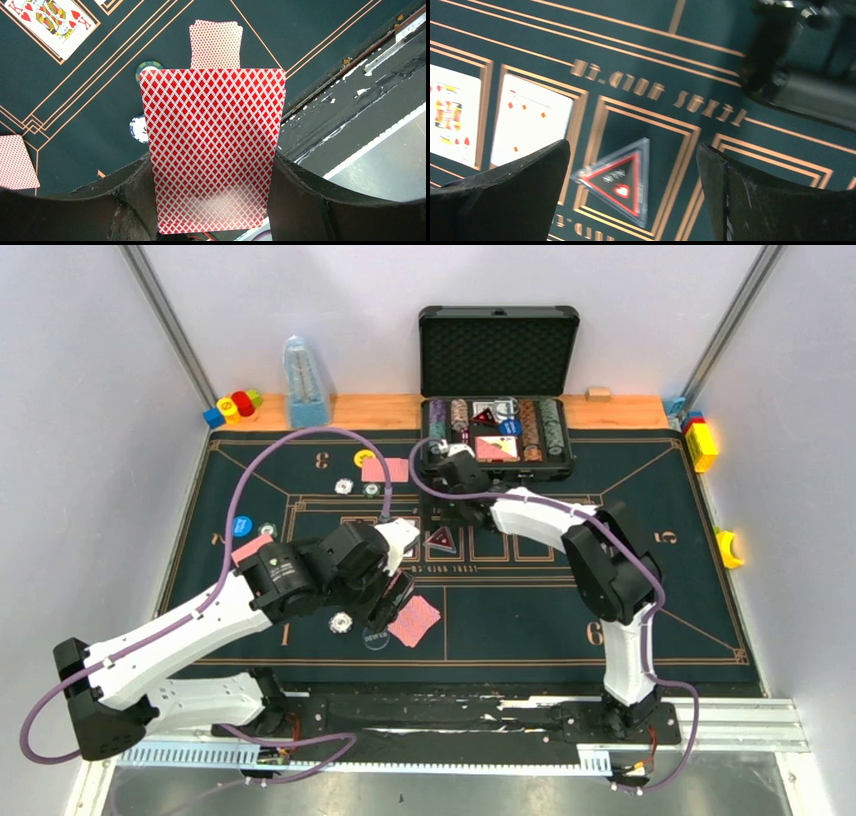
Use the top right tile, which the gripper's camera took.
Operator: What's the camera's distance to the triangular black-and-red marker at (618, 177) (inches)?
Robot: The camera is 6.7 inches from the triangular black-and-red marker at (618, 177).
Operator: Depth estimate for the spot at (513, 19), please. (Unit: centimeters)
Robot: That's 17.1 centimeters.
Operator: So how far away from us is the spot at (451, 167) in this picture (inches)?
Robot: Depth: 8.4 inches.
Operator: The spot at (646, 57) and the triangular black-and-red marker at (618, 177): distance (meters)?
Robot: Somewhere around 0.095 meters.
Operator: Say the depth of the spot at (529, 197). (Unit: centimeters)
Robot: About 9.6 centimeters.
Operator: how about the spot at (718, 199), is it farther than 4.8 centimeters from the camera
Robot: Yes.
